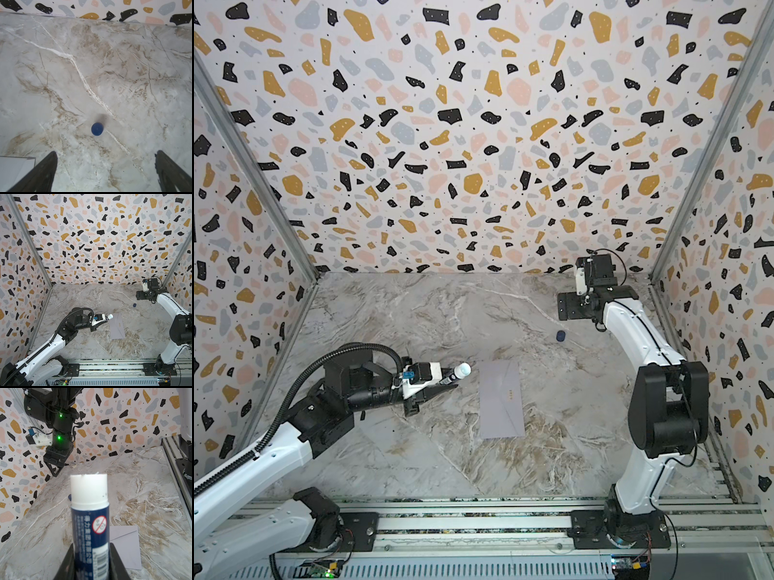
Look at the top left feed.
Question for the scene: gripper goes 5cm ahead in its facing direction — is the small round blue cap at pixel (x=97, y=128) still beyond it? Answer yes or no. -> Yes
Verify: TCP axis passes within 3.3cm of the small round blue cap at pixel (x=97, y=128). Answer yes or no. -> No
